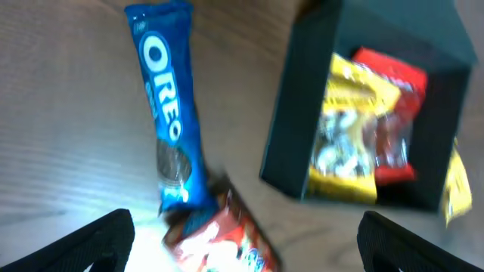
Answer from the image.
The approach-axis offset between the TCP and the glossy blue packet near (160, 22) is 14.4 centimetres.
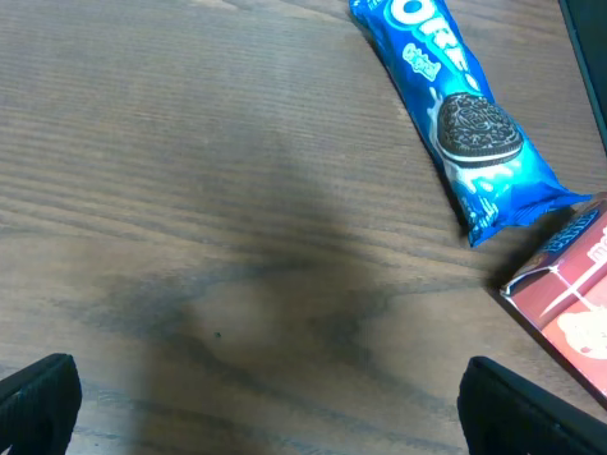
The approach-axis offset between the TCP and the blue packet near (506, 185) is 11.6 centimetres.
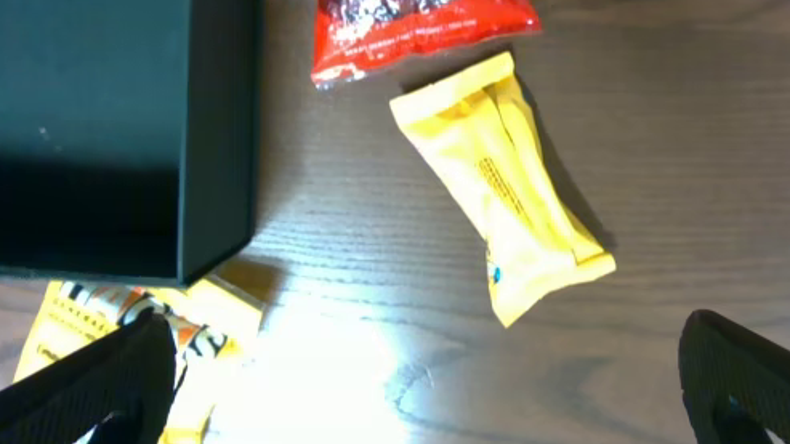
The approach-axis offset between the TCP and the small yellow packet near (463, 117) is 16.6 centimetres.
